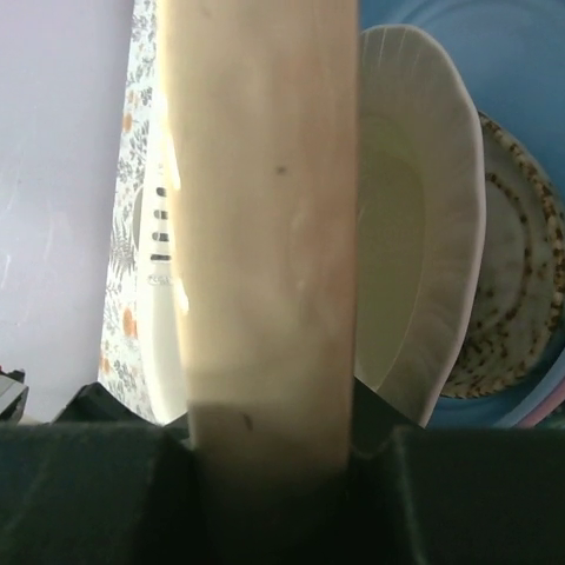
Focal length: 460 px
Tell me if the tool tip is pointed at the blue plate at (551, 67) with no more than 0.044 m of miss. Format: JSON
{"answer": false}
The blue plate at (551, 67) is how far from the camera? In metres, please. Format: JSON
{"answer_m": 0.137}
